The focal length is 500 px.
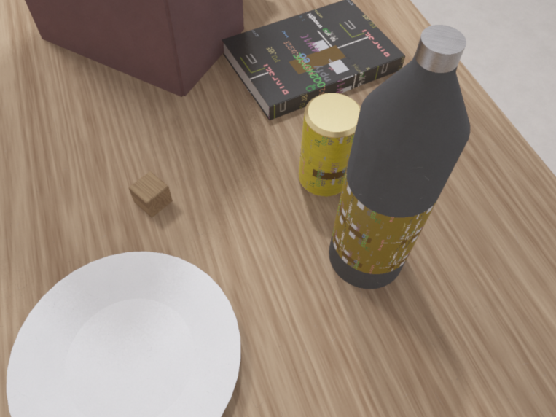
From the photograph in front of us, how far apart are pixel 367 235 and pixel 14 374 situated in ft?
1.218

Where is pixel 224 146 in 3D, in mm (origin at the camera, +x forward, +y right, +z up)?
(684, -73, 85)

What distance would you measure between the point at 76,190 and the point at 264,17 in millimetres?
421

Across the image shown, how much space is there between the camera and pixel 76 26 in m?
0.724

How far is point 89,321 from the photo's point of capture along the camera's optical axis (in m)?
0.544

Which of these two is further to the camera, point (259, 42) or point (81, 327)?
point (259, 42)

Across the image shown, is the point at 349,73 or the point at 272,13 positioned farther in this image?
the point at 272,13

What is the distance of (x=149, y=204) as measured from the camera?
598mm

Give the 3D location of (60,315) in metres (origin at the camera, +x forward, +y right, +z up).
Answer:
(0.537, -0.232, -0.114)

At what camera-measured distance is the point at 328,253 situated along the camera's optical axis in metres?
0.599

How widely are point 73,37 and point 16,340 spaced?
0.457 meters

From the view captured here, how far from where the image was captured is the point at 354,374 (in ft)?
1.718

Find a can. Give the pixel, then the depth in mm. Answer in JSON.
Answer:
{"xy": [327, 143], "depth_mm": 551}

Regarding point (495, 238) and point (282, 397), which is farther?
point (495, 238)

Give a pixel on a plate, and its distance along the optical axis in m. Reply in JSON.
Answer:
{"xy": [127, 346], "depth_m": 0.530}

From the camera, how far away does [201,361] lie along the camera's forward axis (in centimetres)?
52.0

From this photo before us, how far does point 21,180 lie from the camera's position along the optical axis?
2.120 ft

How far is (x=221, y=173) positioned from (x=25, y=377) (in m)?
0.320

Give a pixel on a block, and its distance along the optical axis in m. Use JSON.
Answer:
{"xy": [151, 194], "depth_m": 0.598}

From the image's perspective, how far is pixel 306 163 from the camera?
0.603 meters

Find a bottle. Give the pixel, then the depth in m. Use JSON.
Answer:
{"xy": [400, 161], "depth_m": 0.383}
